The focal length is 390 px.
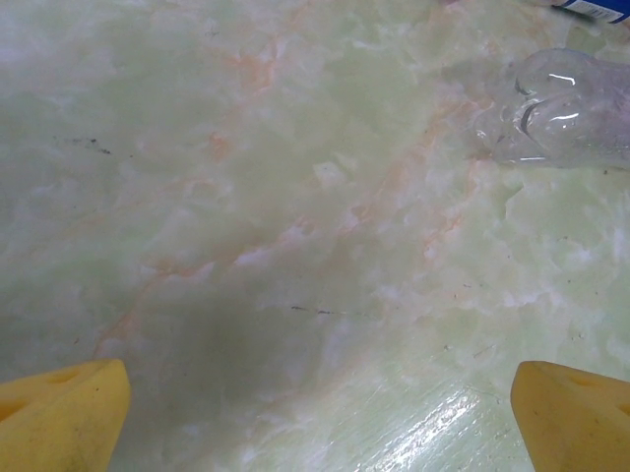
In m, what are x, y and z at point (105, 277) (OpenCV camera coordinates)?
(-0.087, 0.018, 0.160)

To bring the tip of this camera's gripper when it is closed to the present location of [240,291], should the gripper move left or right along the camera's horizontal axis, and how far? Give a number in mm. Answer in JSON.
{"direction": "left", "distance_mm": 34}

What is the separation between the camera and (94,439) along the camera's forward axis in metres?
0.082

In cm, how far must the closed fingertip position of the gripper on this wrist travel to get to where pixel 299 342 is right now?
7.9

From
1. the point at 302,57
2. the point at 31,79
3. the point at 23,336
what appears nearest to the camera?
the point at 23,336

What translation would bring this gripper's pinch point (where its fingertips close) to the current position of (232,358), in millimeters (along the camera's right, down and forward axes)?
(-36, 22, 68)

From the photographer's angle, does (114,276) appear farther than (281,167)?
No

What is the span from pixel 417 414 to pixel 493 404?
1.59 inches

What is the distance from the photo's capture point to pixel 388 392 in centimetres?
17.5

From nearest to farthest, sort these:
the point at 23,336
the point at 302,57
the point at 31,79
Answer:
the point at 23,336 < the point at 31,79 < the point at 302,57

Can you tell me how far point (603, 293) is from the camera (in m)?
0.219

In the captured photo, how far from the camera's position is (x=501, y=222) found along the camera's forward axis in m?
0.215

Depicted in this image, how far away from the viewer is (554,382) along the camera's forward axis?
0.256 feet

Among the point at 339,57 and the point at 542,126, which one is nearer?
the point at 542,126

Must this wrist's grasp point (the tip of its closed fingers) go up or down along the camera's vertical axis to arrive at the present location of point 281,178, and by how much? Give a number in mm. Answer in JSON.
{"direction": "up", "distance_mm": 58}

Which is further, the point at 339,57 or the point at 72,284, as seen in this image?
the point at 339,57

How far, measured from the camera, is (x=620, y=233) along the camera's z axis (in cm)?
23.5

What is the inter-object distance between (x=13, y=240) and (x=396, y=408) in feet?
0.581

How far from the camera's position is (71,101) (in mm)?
176

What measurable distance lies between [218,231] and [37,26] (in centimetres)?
13.1

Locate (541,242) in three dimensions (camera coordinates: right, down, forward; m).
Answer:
(0.129, 0.004, 0.219)

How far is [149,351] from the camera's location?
6.15 inches

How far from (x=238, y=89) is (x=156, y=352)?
0.132 m

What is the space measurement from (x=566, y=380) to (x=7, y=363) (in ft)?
0.591

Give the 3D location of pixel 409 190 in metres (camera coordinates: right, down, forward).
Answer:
(0.050, -0.024, 0.207)

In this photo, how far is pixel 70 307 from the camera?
0.154 meters

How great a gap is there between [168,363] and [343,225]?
9.9 cm
